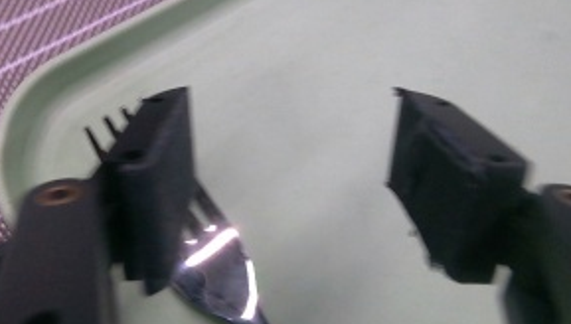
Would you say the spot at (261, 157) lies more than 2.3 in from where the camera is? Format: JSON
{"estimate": true}
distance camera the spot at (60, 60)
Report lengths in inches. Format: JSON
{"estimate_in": 4.7}
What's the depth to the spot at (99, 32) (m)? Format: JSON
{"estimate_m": 0.136}
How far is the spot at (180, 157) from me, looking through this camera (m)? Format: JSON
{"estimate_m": 0.099}
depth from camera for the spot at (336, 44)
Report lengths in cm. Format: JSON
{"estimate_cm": 15.9}
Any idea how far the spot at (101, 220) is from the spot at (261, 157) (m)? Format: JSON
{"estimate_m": 0.070}
